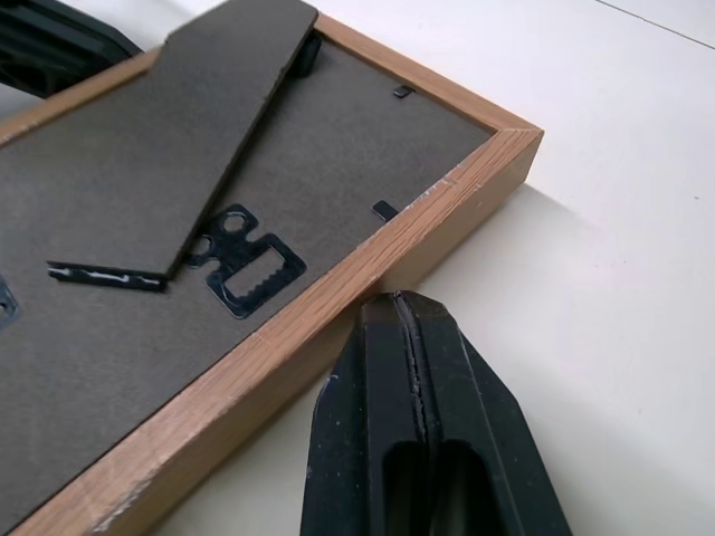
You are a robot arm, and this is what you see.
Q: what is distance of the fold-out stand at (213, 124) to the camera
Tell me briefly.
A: Approximately 13.1 cm.
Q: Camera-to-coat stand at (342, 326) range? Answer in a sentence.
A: I don't see a coat stand.
